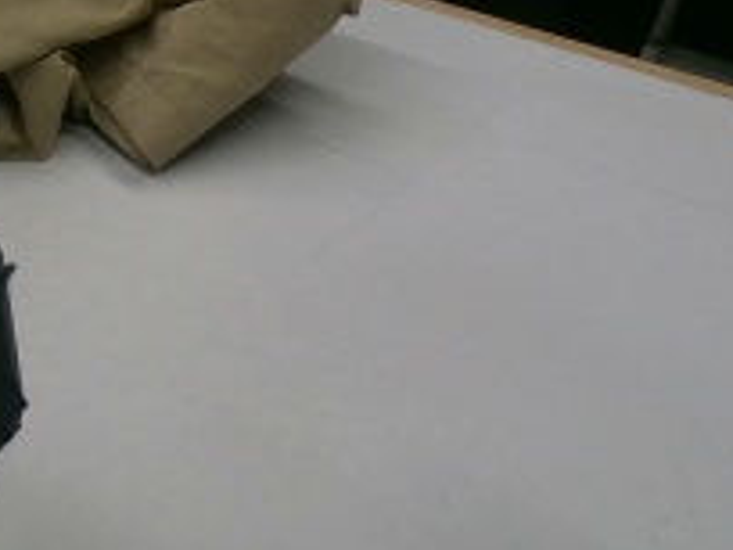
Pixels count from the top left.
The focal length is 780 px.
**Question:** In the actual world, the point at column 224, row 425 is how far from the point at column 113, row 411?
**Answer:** Looks like 26 millimeters.

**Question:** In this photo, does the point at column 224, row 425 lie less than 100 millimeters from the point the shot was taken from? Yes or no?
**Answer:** no

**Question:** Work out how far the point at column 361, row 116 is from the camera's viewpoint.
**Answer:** That's 341 millimeters.

